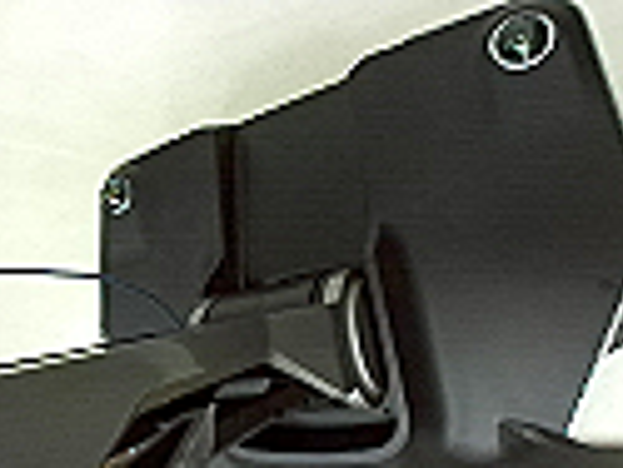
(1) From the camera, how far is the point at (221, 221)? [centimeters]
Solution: around 56.4 cm
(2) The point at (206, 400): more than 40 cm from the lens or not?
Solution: nope
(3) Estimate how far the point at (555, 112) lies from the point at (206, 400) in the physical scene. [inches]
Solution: around 15.0 in
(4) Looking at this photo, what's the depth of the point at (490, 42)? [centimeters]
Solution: around 43.3 cm
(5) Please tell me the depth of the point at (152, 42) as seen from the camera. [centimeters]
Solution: around 98.2 cm
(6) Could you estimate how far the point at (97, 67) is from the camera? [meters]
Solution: around 1.037 m
